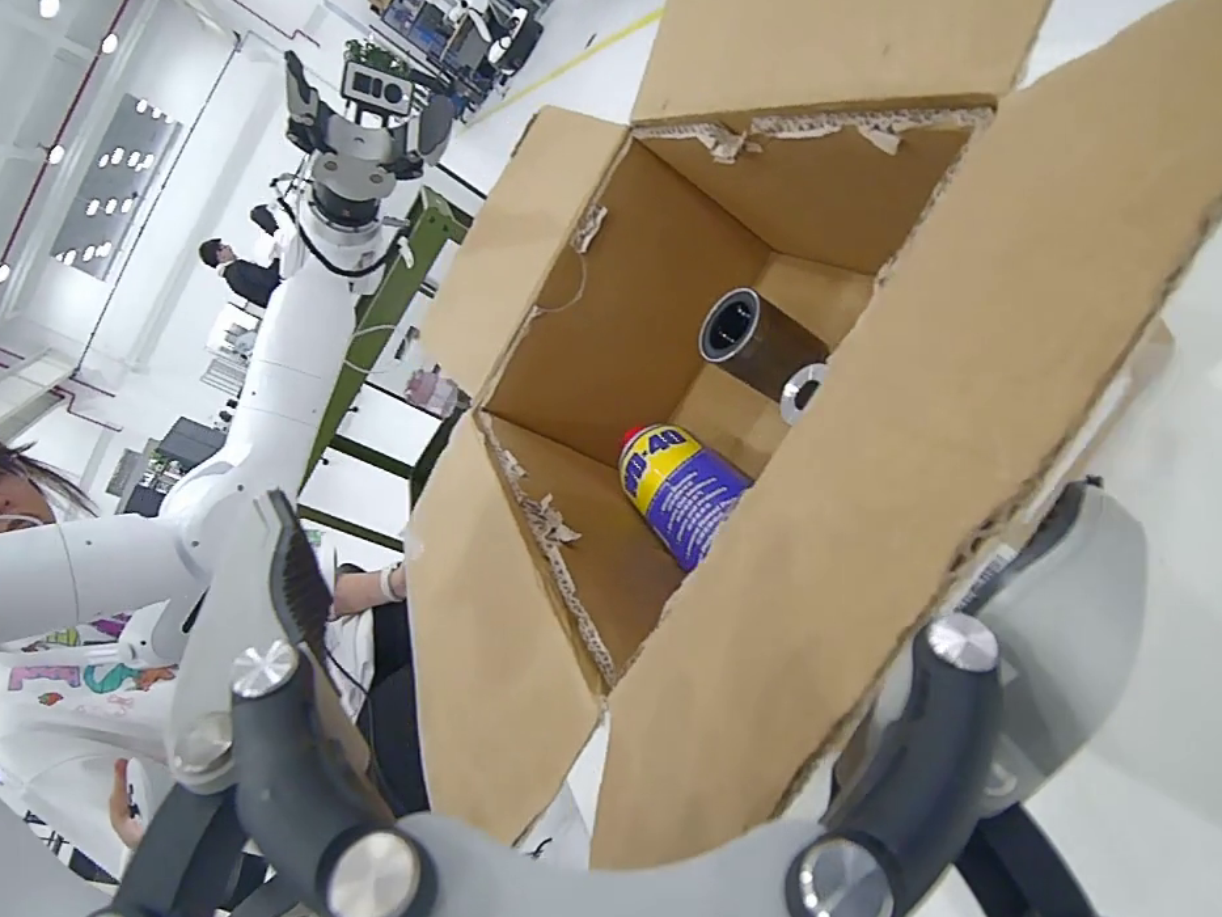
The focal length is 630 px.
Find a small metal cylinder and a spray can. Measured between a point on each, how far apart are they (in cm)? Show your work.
Small metal cylinder: pixel (745, 333), depth ≈ 37.9 cm
Spray can: pixel (676, 481), depth ≈ 38.9 cm
Offset in the image plane ≈ 9.9 cm
Depth offset = 38.9 − 37.9 = 1.0 cm
Straight-line distance = √(offset in the image plane² + depth offset²) = √(9.9² + 1.0²) = 10.0 cm
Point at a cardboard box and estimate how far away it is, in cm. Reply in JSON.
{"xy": [857, 189], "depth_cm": 28.8}
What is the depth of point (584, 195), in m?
0.445
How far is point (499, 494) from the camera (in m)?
0.360
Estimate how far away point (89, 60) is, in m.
5.653
